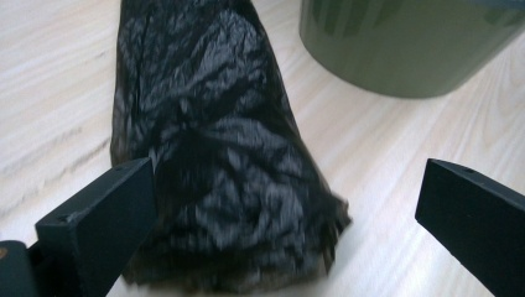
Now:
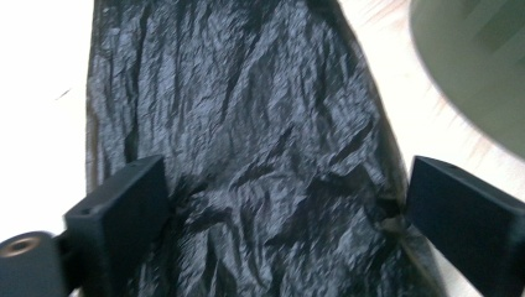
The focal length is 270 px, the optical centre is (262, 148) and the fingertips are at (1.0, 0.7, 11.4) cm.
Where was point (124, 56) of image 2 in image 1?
[137, 30]
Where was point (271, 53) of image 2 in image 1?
[216, 33]
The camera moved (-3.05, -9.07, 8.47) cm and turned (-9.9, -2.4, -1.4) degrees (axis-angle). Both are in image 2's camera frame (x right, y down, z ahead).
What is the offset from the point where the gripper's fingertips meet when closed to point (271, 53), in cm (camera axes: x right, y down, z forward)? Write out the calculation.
In image 1: (216, 33)
Lens distortion: small
Without the rotation = (216, 33) rotated by (9.9, 2.4, 1.4) degrees = (227, -27)
Parallax in y = -27 − 53 = -80 px
Pixels from centre = -27 − 148 = -175 px
Depth = (focal length × move down − pixels from centre × move ahead) / parallax = (270 × (-9.07) − (-175) × 8.47) / (-80) = (-2448.9 − (-1482.25)) / (-80) = -966.65 / (-80) = 12.1 cm
Right of the camera = (x − centre x) × depth / focal length = (271 − 262) × 12.1 / 270 = 0.4 cm
Down from the camera = (y − centre y) × depth / focal length = (53 − 148) × 12.1 / 270 = -4.3 cm
From the fingertips = (right, down, depth) − fingertips = (0.4, -4.3, 12.1) − (1.0, 0.7, 11.4) = (-0.6, -5.0, 0.7) cm
Between the fingers? no
